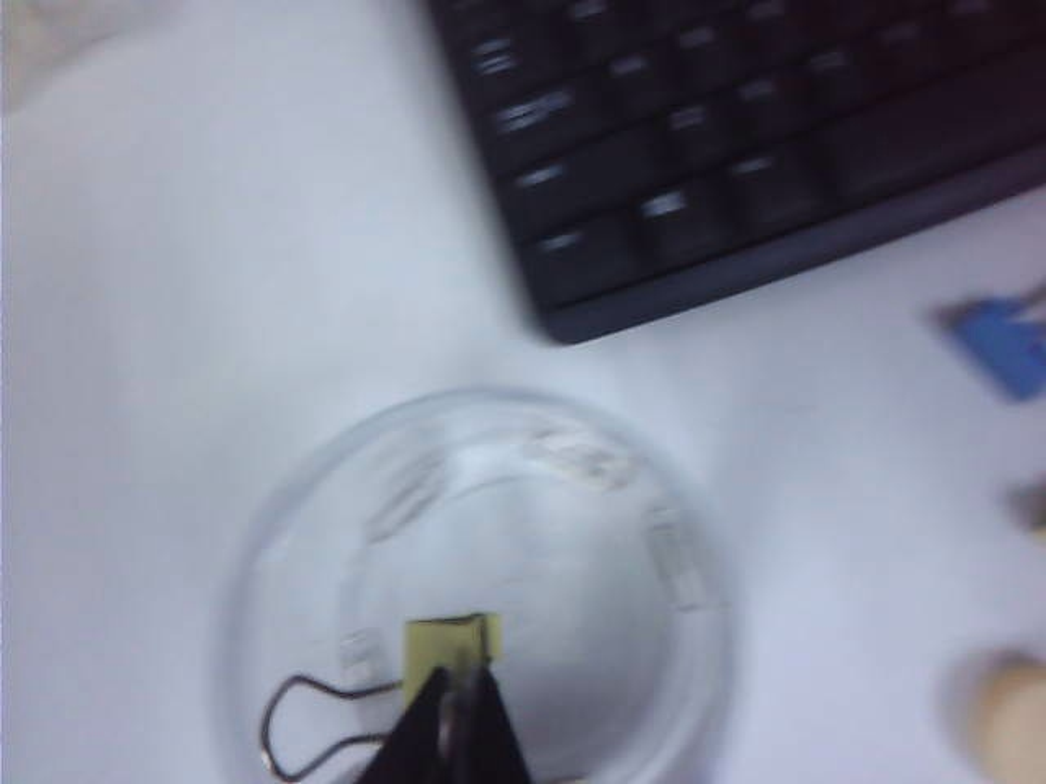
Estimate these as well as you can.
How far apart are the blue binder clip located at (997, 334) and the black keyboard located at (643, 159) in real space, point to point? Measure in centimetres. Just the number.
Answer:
10.1
